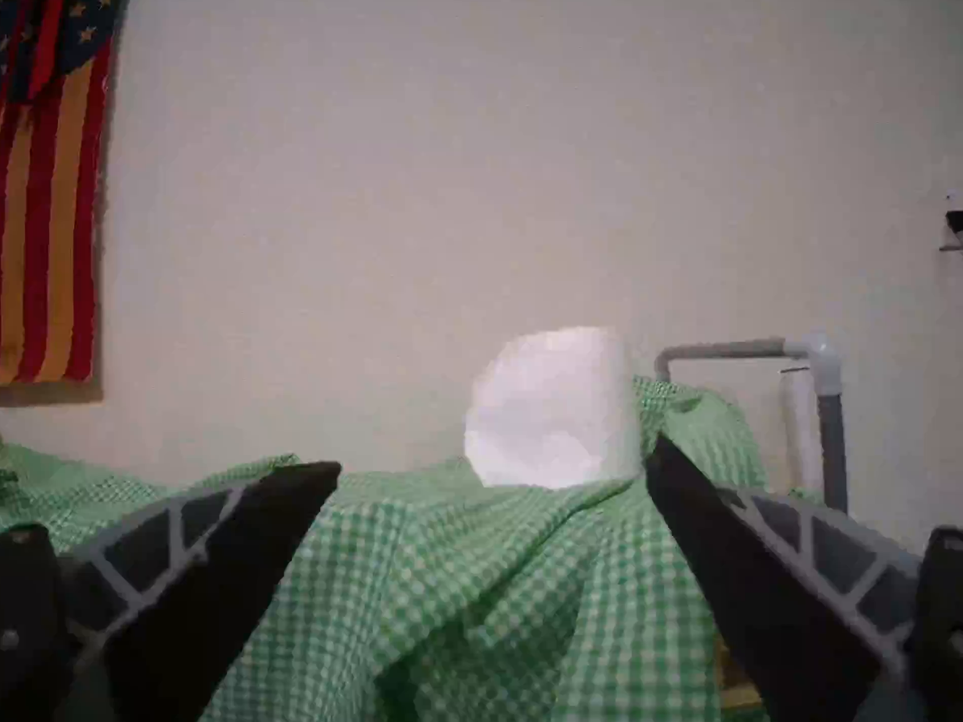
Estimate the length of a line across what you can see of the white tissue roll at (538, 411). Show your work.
Actual span ≈ 11.1 cm
Edges: (466, 421), (635, 399)
Span in pixels = √((635 − 466)² + (421 − 399)²) = 170 px
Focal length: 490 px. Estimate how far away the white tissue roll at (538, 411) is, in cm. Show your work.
Depth = focal length × actual span / span in pixels = 490 × 11.1 / 170 = 32.0 cm
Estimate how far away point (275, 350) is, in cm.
57.5
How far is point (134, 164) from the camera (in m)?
0.599
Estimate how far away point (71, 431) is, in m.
0.576
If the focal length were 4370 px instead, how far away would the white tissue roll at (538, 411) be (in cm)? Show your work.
Depth = focal length × actual span / span in pixels = 4370 × 11.1 / 170 = 285.3 cm
